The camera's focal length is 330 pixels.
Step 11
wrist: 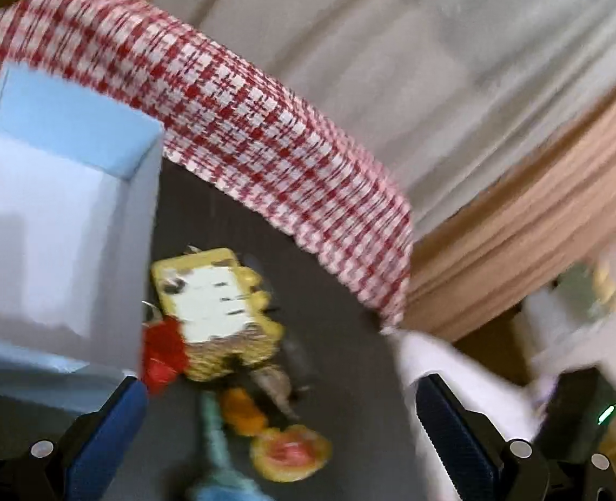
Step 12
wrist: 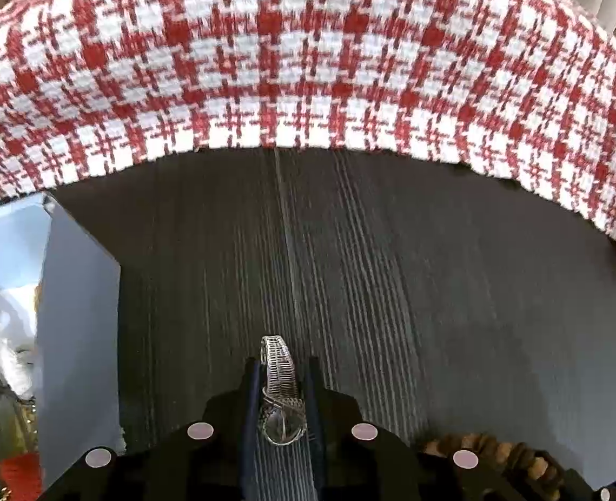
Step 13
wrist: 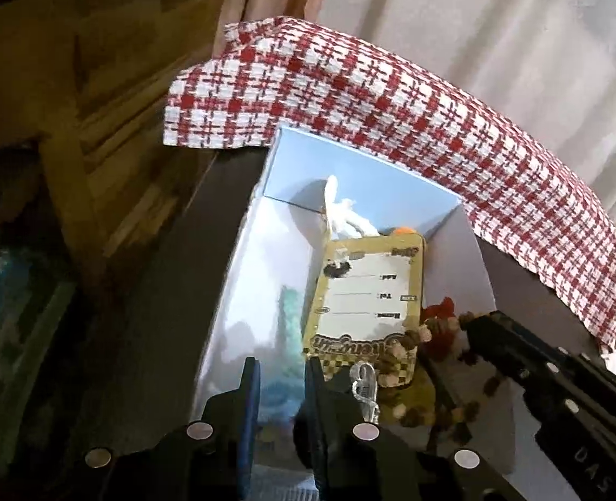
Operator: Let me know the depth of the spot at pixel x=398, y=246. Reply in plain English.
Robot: The spot at pixel x=398, y=246 appears at a camera distance of 20.5 cm.
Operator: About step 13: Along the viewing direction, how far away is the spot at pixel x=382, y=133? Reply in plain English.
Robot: The depth of the spot at pixel x=382, y=133 is 30.2 cm.
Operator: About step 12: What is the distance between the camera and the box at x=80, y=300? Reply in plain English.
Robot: In camera coordinates, the box at x=80, y=300 has a depth of 10.8 cm.
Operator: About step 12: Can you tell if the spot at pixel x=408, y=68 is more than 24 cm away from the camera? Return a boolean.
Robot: false
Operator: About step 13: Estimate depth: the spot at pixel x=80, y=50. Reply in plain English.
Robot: The camera is separated from the spot at pixel x=80, y=50 by 17.5 cm.
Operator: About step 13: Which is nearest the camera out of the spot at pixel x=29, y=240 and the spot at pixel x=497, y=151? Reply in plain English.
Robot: Between the spot at pixel x=29, y=240 and the spot at pixel x=497, y=151, the lens is nearest to the spot at pixel x=29, y=240.
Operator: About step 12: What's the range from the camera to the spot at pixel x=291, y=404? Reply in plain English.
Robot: Looking through the camera, the spot at pixel x=291, y=404 is about 12.4 cm away.
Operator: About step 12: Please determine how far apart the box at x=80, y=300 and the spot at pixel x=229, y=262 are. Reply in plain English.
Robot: Straight-line distance, the box at x=80, y=300 to the spot at pixel x=229, y=262: 7.4 cm.
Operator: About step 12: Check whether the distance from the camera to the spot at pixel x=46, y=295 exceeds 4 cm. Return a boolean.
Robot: true
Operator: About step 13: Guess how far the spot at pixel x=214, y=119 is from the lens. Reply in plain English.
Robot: The spot at pixel x=214, y=119 has a depth from the camera of 26.5 cm.
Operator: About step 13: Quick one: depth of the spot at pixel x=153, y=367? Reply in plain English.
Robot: The z-distance from the camera to the spot at pixel x=153, y=367 is 15.9 cm.
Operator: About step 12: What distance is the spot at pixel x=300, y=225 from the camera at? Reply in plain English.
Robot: The spot at pixel x=300, y=225 lies at roughly 17.1 cm from the camera.
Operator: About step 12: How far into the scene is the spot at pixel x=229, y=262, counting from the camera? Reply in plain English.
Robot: The depth of the spot at pixel x=229, y=262 is 16.0 cm.
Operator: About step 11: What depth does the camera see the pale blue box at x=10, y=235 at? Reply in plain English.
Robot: The z-distance from the camera to the pale blue box at x=10, y=235 is 15.6 cm.
